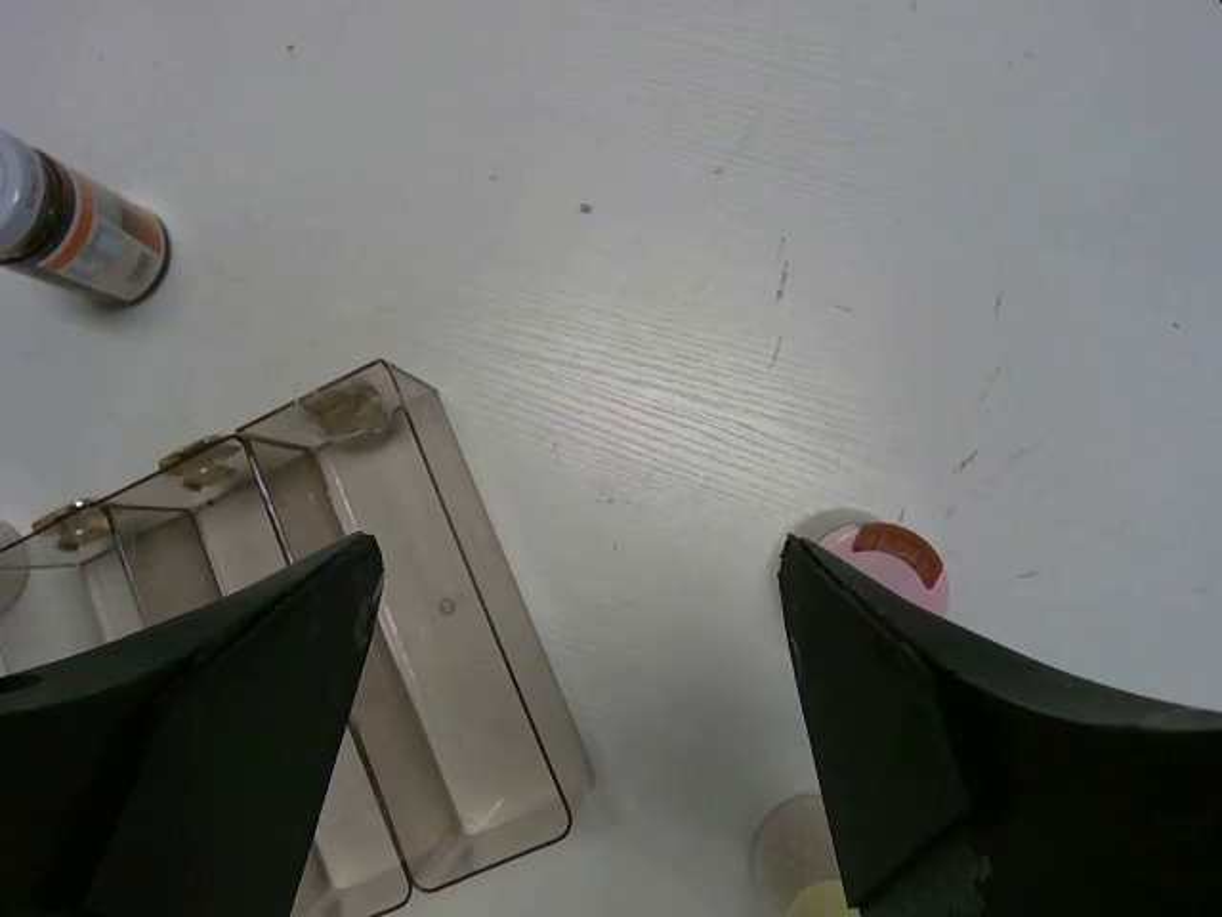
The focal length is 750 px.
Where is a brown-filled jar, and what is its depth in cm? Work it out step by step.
Pixel: (73, 234)
Edges: (41, 278), (94, 182)
Size in the image = √((94 − 41)² + (278 − 182)²) = 110 px
True size ≈ 5.6 cm
Distance from the camera = focal length × true size ÷ size in the image = 750 × 5.6 ÷ 110 = 38.2 cm
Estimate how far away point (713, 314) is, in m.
0.39
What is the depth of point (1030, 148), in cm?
37.0
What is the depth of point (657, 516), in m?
0.38
